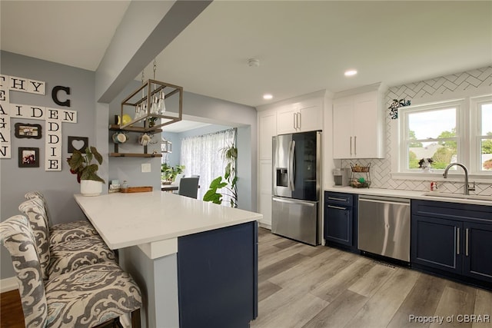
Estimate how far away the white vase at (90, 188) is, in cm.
241.8
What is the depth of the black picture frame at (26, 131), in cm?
238.1
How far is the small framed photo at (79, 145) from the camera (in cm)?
265.6
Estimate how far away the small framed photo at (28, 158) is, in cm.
238.5
